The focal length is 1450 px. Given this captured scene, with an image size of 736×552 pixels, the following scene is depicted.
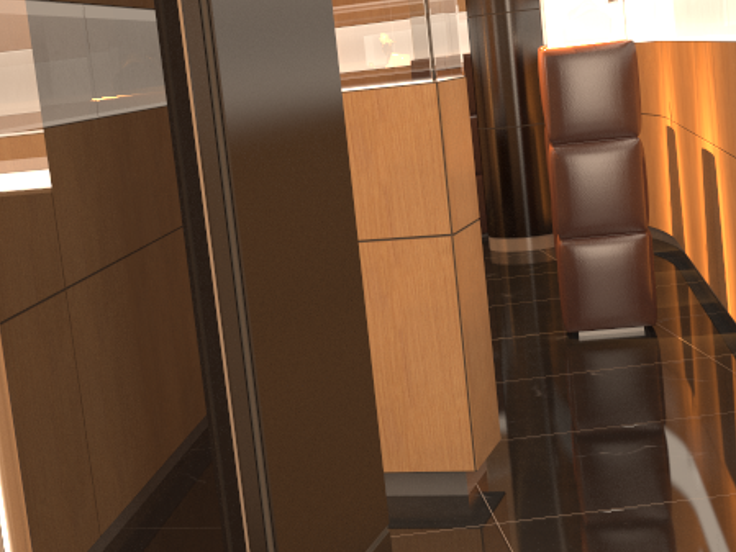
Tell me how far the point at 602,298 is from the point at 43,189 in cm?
665

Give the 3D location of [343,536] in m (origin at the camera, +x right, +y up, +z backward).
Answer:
(-0.03, -0.32, -1.76)

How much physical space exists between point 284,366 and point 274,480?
0.43 ft

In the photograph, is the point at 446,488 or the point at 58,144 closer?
the point at 58,144

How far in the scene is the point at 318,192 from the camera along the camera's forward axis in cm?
175

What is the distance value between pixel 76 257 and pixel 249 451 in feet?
1.69

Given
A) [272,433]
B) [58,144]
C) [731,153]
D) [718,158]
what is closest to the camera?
[58,144]

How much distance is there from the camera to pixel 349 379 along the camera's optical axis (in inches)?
71.7

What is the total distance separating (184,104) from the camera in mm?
1445

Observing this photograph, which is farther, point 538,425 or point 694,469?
point 538,425

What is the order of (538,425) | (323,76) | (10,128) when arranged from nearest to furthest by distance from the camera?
(10,128) → (323,76) → (538,425)

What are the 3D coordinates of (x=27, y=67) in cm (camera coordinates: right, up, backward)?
(-24, 14, -100)

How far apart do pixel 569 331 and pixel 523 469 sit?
7.53ft

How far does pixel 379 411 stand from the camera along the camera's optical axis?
5.11m

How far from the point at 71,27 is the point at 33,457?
0.35 metres

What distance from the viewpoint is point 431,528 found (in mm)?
4811

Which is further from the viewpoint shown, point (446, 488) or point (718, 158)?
point (718, 158)

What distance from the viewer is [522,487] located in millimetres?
5148

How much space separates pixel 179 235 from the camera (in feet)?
4.53

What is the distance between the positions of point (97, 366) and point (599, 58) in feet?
21.2

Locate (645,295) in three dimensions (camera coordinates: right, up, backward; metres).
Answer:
(1.42, -0.10, -7.48)

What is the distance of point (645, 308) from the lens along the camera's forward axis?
24.6ft

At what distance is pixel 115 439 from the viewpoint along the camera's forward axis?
1126mm
